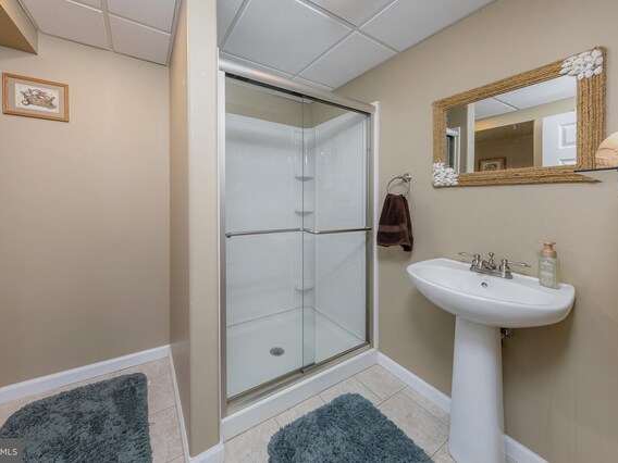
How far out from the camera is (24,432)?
123 cm

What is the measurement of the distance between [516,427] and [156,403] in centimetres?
193

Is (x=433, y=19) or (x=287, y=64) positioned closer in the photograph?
(x=433, y=19)

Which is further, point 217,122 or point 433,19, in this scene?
point 433,19

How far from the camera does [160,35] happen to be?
1.51 m

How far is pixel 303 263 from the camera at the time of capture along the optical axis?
229cm

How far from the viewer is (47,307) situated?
1526 millimetres

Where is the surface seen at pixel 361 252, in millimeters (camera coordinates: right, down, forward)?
(410, 169, 2066)

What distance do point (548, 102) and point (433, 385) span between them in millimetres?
1613

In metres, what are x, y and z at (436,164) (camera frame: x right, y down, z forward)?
(0.75, -0.39, 1.55)

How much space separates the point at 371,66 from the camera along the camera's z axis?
1.91 metres

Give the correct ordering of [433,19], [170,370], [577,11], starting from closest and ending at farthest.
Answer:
[577,11]
[433,19]
[170,370]

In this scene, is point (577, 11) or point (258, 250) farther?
point (258, 250)

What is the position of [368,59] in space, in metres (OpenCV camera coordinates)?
(0.40, -1.20, 1.80)

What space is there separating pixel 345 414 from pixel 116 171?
2.14 meters

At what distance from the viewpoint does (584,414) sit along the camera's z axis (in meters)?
1.10

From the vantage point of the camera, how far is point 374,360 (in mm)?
1968

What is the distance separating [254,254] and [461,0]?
2.00 m

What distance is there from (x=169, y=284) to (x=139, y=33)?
1672 millimetres

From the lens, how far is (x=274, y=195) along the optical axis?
2.23 m

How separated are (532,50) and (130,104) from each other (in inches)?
91.4

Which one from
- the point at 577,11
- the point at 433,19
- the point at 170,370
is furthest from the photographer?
the point at 170,370

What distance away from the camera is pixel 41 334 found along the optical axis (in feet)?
4.98
